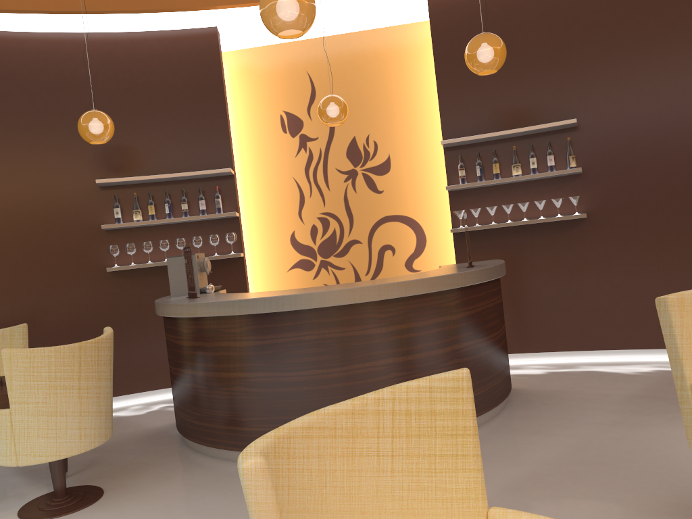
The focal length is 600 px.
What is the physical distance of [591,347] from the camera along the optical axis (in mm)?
5745

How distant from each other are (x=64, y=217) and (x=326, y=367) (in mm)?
3627

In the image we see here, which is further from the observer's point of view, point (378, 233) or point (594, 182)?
point (378, 233)

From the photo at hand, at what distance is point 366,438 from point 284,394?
8.02 feet

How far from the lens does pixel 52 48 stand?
234 inches

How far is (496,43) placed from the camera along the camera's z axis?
422 centimetres

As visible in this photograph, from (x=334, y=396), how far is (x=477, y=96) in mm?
3594

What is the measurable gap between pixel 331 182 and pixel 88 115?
2781mm

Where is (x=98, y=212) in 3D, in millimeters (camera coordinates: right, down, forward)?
(-2507, -475, 6067)

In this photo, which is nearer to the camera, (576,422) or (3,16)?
(576,422)

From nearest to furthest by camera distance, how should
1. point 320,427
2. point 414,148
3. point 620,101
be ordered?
point 320,427 → point 620,101 → point 414,148

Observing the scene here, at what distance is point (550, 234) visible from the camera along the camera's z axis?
582cm

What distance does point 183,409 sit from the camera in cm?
439

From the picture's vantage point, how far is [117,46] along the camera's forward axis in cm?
613

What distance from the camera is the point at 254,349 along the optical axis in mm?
3860

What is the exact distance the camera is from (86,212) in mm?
6034

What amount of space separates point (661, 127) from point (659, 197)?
62 centimetres

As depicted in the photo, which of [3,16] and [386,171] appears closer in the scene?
[3,16]

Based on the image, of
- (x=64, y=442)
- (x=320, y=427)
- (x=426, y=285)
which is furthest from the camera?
(x=426, y=285)

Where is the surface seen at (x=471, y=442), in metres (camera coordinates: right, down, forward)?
(0.31, 0.45, 1.48)

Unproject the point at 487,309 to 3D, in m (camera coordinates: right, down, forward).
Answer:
(1.02, 0.36, 4.33)

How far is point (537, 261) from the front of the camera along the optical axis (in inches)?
231

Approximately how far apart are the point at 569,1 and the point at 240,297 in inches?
166
